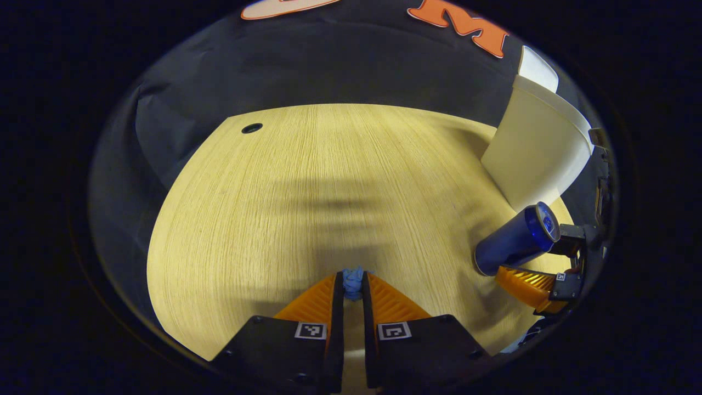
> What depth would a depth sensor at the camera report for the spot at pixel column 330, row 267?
16.3 centimetres
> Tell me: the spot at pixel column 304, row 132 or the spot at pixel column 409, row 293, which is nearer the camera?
the spot at pixel column 409, row 293
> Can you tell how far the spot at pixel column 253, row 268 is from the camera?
15.4 centimetres
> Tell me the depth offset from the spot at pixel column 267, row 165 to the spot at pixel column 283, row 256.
-8.4 centimetres
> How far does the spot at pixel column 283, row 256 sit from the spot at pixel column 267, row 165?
16.4 centimetres
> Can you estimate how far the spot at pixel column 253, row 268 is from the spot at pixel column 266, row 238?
4.2 centimetres
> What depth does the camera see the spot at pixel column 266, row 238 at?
17.8 centimetres
